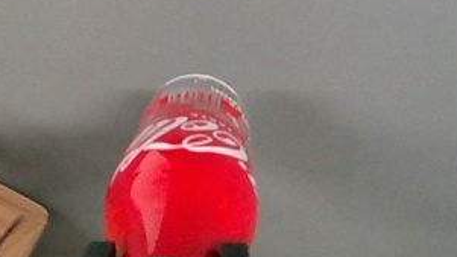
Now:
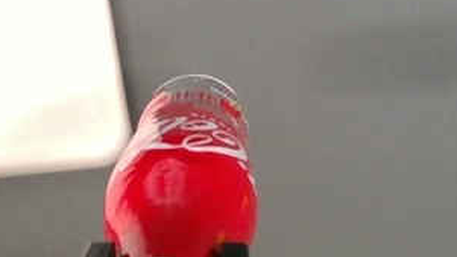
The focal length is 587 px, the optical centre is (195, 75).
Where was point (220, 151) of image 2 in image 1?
moved
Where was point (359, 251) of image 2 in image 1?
[343, 123]
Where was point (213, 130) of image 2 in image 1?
moved
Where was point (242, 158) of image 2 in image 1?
moved
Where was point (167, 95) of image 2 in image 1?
moved
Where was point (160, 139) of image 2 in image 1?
moved
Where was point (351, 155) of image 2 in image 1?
out of view
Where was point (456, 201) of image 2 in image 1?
out of view
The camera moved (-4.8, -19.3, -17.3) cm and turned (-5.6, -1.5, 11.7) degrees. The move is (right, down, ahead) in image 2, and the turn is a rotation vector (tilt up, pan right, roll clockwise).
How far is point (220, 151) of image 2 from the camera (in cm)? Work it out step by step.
Match in image 1: it moved, so can't triangulate
Depth ≈ 19.0 cm
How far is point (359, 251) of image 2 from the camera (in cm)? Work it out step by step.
Match in image 1: (343, 123)
Lens distortion: small
With the camera's turn undone = (343, 123) rotated by (5.6, 1.5, -11.7) degrees = (360, 33)
Disparity in y = 33 - 251 = -218 px
Pixels from centre = 33 - 75 = -42 px
Depth = (focal length × move down - pixels from centre × move ahead) / disparity = (587 × (-19.3) - (-42) × (-17.3)) / (-218) = (-11329.1 - 726.6) / (-218) = -12055.7 / (-218) = 55.3 cm
